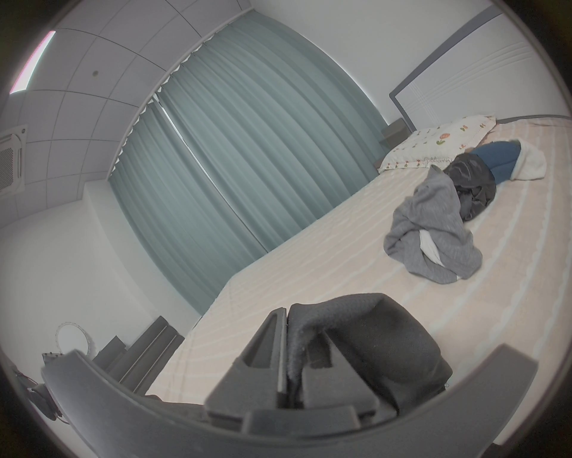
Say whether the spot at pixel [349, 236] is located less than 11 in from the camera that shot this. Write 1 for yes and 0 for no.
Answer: 0
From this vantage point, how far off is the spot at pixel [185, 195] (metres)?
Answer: 1.508 m, roughly.
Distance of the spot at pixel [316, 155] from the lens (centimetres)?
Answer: Estimated at 127.2 cm.
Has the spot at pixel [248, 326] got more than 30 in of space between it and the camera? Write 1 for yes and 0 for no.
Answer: 0
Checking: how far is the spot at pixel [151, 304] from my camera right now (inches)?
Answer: I'd estimate 59.4 in.
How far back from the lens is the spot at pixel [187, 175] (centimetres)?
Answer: About 143.9 cm from the camera.
